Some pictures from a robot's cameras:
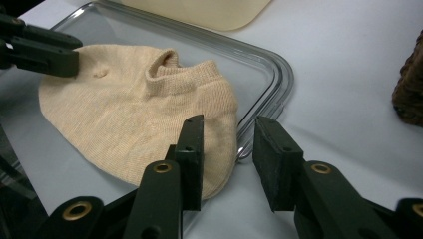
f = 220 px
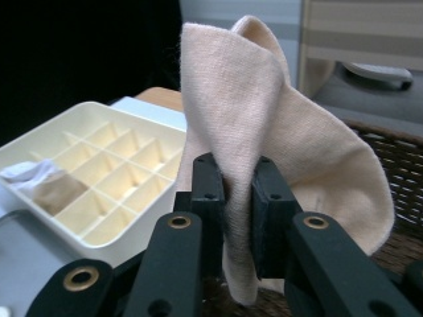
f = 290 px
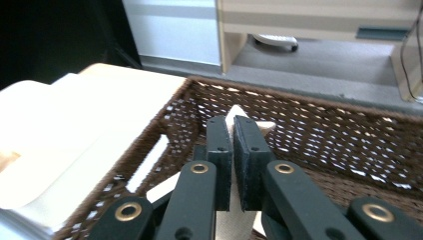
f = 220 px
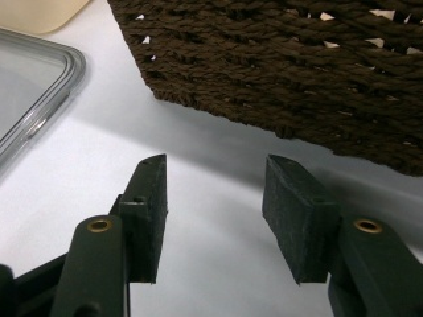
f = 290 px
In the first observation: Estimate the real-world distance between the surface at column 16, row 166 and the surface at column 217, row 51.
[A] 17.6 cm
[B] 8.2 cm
A

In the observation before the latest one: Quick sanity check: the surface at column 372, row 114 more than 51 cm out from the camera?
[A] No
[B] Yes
A

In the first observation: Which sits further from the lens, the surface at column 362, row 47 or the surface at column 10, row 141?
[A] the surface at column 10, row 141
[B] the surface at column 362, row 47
A

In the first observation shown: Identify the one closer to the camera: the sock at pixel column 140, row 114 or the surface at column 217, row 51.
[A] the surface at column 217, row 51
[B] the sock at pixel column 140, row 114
B

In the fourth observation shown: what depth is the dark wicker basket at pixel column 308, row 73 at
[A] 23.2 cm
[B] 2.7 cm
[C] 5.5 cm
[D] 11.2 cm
D

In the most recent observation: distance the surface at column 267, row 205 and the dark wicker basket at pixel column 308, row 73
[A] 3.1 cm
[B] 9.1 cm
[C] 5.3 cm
C

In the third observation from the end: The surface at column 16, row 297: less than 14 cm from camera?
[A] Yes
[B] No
B

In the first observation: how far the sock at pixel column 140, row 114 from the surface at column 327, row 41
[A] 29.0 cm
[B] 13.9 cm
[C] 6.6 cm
B

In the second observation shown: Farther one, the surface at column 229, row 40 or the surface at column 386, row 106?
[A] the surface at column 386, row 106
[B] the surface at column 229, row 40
A

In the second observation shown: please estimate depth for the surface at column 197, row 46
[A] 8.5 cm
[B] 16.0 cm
A

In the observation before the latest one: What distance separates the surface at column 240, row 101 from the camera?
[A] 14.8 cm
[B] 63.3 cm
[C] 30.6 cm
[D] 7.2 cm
C

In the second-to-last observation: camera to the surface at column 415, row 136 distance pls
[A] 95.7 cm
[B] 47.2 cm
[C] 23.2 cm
C

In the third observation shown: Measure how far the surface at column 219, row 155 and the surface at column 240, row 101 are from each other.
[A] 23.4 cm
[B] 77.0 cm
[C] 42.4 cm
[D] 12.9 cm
A

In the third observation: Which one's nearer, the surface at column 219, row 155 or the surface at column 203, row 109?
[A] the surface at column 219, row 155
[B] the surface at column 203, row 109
A

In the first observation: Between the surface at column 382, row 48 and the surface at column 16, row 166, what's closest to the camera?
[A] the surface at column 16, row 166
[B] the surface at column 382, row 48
B

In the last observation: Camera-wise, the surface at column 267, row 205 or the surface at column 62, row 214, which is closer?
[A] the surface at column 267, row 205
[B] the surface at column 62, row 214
A

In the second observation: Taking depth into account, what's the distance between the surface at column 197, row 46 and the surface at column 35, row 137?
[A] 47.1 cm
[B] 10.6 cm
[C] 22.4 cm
A

